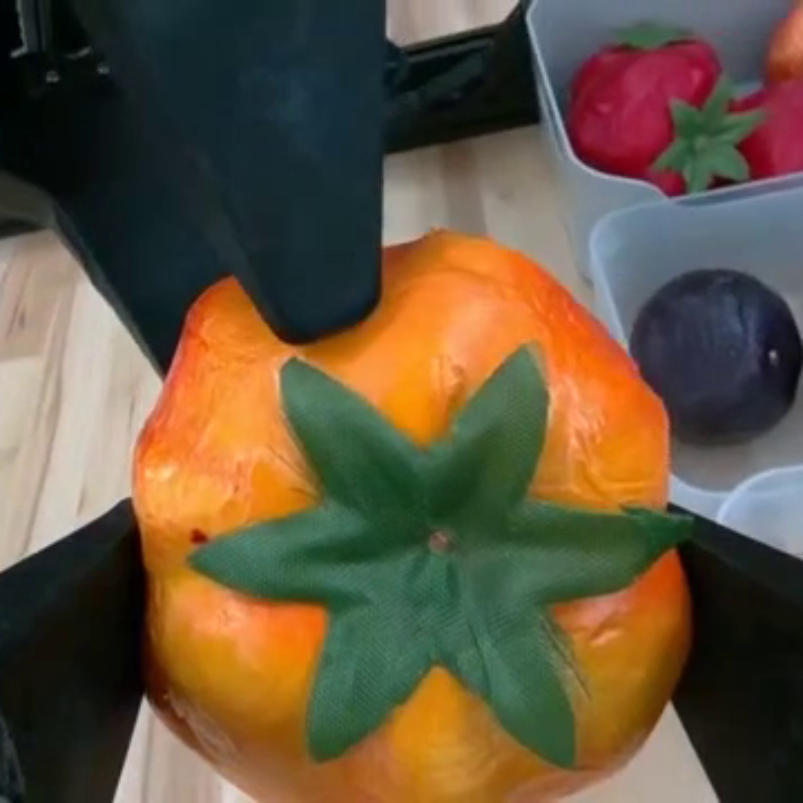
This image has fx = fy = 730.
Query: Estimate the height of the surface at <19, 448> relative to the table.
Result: It's 0 millimeters up.
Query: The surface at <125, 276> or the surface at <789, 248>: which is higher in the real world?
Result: It's the surface at <125, 276>.
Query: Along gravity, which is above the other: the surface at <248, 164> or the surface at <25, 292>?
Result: The surface at <248, 164> is higher.
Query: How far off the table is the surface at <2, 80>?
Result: Its height is 225 millimeters.
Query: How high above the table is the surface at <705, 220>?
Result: Its height is 57 millimeters.
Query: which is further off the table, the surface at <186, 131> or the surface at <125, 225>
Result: It's the surface at <186, 131>.
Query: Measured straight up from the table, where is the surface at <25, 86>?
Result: It's 224 millimeters up.
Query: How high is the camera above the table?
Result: The camera is at 290 millimeters.
